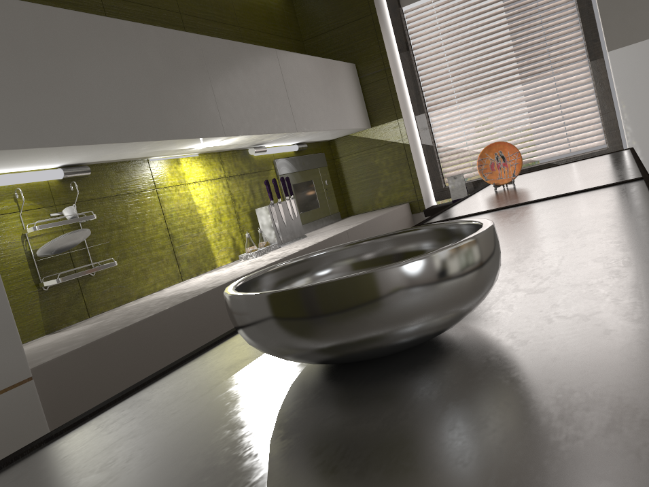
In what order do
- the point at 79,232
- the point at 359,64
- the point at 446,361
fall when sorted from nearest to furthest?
the point at 446,361 → the point at 79,232 → the point at 359,64

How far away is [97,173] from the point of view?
2318mm

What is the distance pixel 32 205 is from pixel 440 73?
110 inches

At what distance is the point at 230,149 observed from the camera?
10.2 feet

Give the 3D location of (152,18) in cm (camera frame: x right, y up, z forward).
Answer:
(-79, 104, 278)

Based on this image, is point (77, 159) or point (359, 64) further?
point (359, 64)

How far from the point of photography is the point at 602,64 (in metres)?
3.52

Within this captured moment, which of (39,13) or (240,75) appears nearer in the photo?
(39,13)

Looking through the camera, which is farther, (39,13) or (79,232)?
(79,232)

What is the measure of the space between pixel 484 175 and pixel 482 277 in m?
2.01

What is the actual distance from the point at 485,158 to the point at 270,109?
105cm

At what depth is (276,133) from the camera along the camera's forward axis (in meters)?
2.90

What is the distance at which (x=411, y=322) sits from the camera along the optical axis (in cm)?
55

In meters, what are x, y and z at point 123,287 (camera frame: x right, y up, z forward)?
(-0.77, -0.17, 2.32)

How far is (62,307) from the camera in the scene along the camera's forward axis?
6.79 ft

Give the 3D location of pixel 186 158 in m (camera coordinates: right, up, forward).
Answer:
(-0.64, 0.39, 2.80)

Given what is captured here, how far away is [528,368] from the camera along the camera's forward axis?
1.62 ft

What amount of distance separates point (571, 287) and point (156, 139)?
174cm

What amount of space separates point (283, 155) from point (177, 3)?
1.03 m

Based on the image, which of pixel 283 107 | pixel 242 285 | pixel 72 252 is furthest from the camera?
pixel 283 107

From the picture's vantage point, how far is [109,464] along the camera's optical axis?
534 mm

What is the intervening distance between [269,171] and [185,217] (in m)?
0.83

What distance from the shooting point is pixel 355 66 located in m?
3.98
